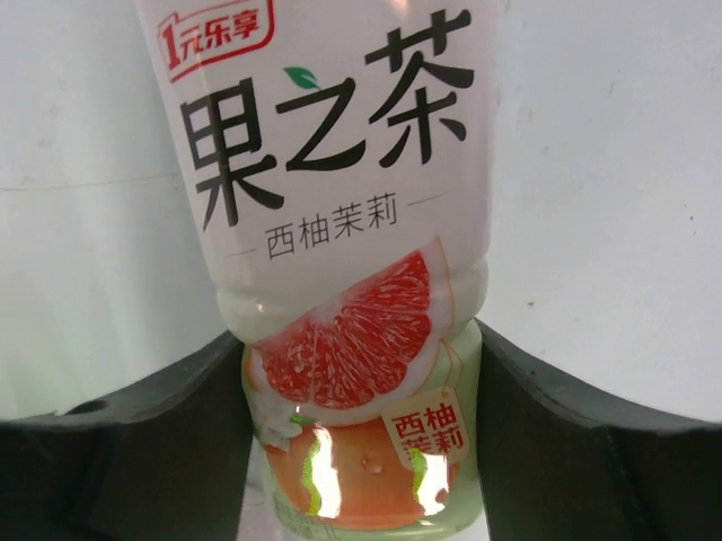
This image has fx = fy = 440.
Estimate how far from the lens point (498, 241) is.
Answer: 19 cm
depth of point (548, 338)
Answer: 21 cm
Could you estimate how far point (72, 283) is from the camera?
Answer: 20 cm
